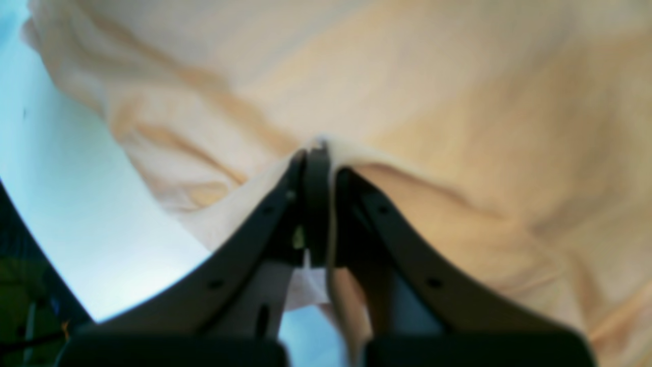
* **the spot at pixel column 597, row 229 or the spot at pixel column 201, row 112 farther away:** the spot at pixel column 201, row 112
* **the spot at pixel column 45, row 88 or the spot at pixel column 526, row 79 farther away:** the spot at pixel column 45, row 88
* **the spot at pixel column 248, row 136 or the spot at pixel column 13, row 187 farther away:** the spot at pixel column 13, row 187
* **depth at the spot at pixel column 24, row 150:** 0.303 meters
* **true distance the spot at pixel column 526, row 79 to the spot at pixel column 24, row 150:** 0.467 meters
